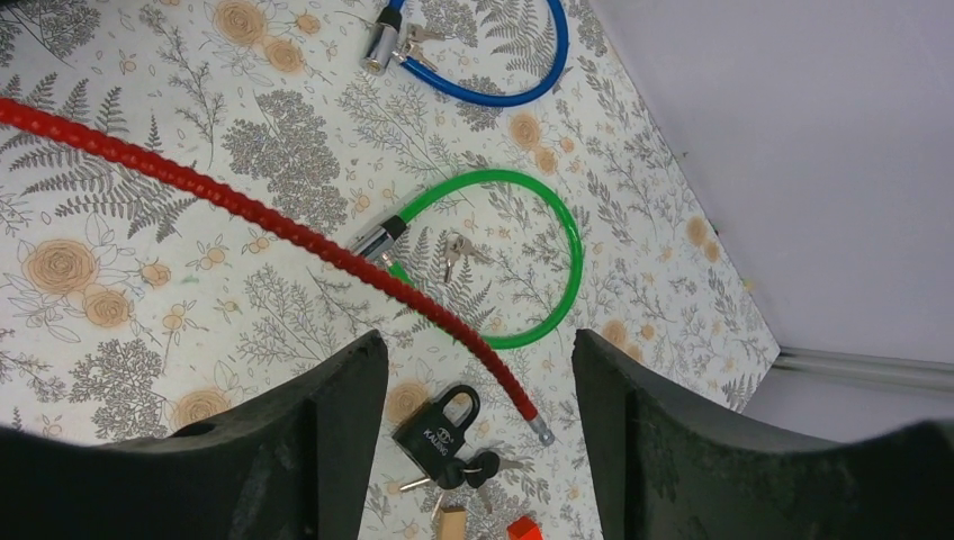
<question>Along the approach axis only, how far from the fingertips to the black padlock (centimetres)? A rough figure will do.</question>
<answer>10 cm</answer>
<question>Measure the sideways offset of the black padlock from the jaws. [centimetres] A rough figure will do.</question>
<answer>Left: 4 cm</answer>
